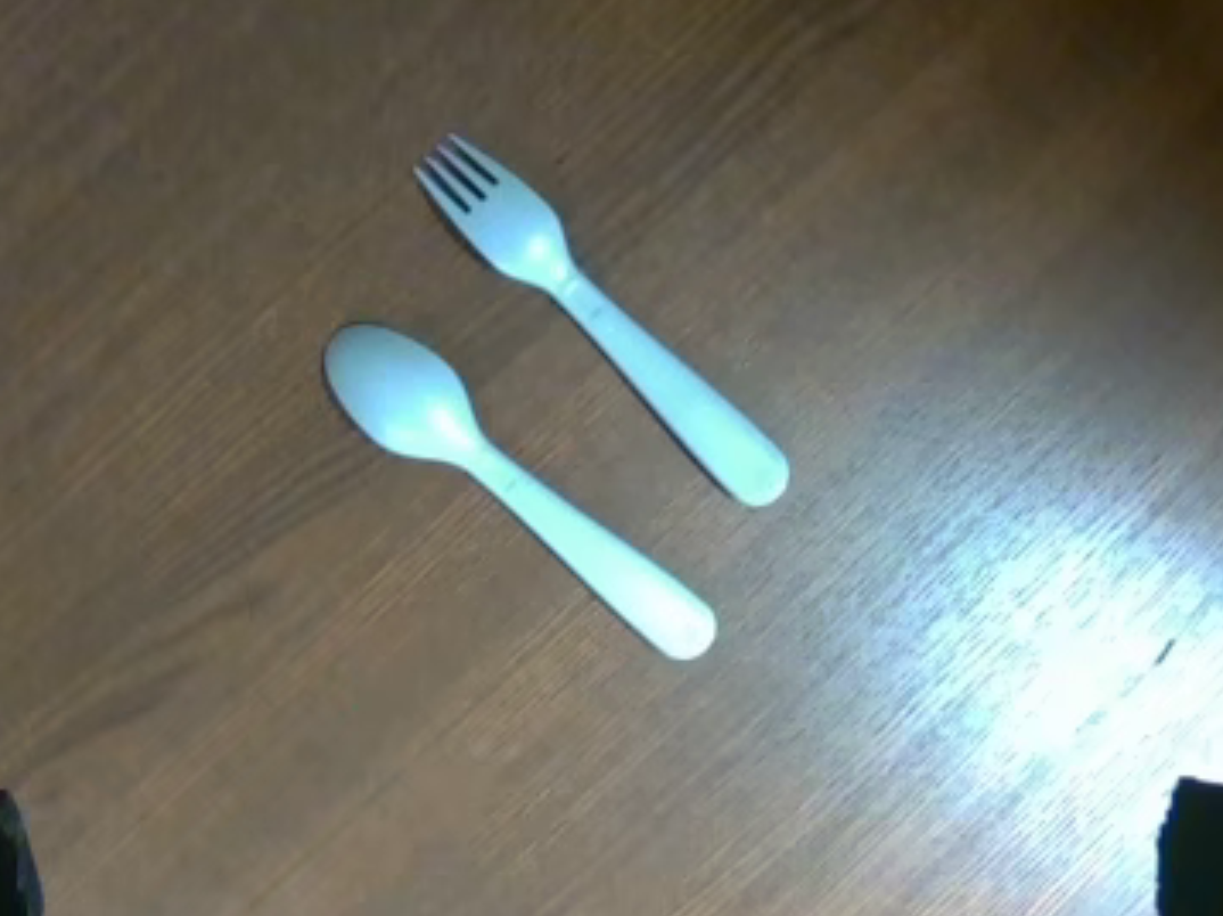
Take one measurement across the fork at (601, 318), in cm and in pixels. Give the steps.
Actual size ≈ 15.8 cm
Opposite edges: (436, 152), (776, 493)
Apparent size = √((776 - 436)² + (493 - 152)²) = 482 px
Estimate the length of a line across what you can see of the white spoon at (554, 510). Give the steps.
Actual size ≈ 16.0 cm
Opposite edges: (329, 341), (715, 631)
Apparent size = √((715 - 329)² + (631 - 341)²) = 483 px
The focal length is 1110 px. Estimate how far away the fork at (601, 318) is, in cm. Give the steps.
Distance = focal length × actual size / apparent size = 1110 × 15.8 / 482 = 36.4 cm
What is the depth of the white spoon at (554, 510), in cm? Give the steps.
Distance = focal length × actual size / apparent size = 1110 × 16.0 / 483 = 36.8 cm
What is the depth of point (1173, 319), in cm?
39.1
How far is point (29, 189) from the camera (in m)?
0.342
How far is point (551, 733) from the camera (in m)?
0.379
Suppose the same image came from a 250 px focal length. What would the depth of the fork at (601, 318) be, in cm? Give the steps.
Distance = focal length × actual size / apparent size = 250 × 15.8 / 482 = 8.2 cm
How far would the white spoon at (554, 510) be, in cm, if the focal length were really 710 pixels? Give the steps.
Distance = focal length × actual size / apparent size = 710 × 16.0 / 483 = 23.5 cm
